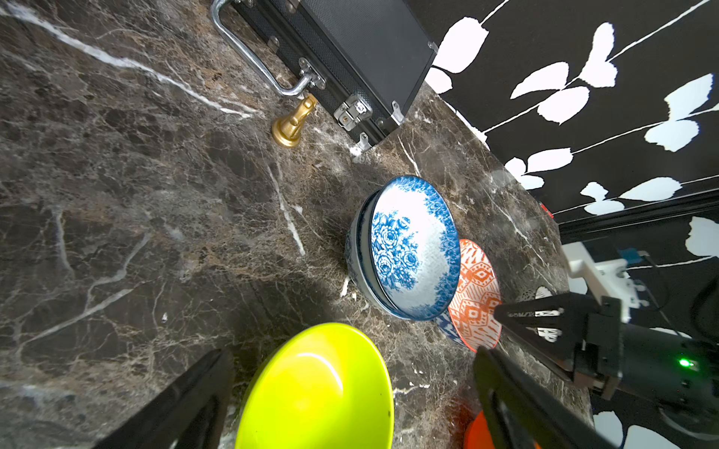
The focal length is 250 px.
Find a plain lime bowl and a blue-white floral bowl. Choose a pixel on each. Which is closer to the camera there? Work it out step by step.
Plain lime bowl: pixel (318, 403), depth ≈ 19.8 cm
Blue-white floral bowl: pixel (413, 231), depth ≈ 27.4 cm
Depths: 19.8 < 27.4
Closer to the camera: plain lime bowl
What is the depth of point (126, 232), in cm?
16.3
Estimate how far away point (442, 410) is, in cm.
28.7
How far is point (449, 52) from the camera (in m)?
0.46
